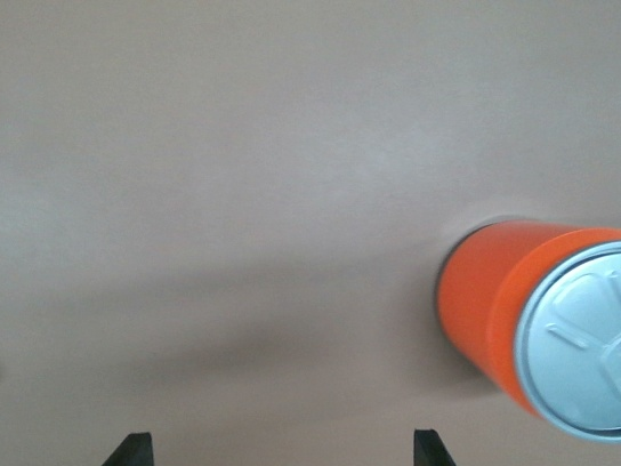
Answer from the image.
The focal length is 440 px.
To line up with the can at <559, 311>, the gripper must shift right.
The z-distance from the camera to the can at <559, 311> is 13.5 inches.
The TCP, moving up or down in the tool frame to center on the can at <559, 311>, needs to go 0.4 inches up.
